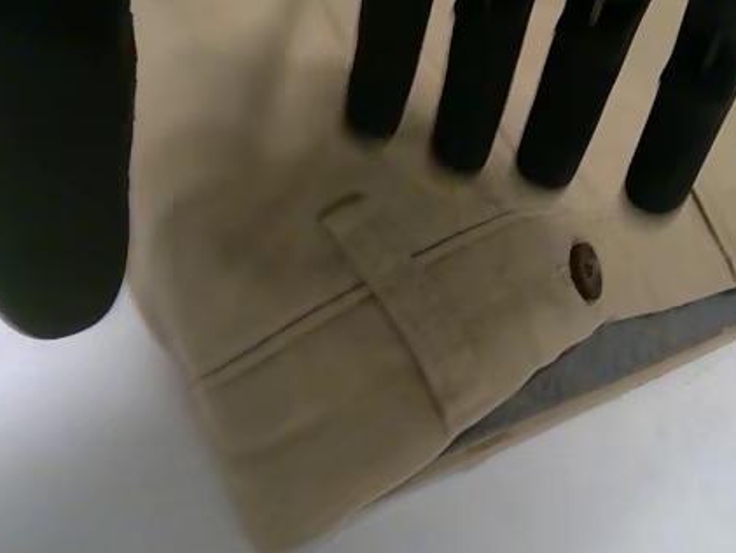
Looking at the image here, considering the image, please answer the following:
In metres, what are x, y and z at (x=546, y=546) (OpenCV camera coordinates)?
(0.048, 0.073, 0.181)

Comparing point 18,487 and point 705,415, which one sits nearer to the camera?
point 18,487

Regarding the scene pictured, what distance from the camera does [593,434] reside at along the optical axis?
0.674 ft

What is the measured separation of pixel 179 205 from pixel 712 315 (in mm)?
192

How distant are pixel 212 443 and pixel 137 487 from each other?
1.9 centimetres

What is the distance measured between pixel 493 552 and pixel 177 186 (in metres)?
0.128

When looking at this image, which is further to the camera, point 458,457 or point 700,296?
point 700,296

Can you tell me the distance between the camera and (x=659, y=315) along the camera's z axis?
0.240 meters

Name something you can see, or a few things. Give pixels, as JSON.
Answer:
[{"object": "brown button", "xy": [588, 270]}, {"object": "waistband", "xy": [415, 324]}]

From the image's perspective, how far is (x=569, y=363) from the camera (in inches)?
8.47

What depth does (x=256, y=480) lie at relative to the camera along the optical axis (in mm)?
161

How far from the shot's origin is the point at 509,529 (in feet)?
0.592

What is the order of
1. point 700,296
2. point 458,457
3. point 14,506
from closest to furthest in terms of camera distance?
point 14,506 → point 458,457 → point 700,296

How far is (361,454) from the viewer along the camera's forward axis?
16.9 cm

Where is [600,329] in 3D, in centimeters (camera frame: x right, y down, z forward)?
(7.7, 1.8, 22.5)

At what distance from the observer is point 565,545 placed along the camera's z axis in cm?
18.4

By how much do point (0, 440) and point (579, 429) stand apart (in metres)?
0.154

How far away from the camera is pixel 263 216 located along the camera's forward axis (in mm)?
189
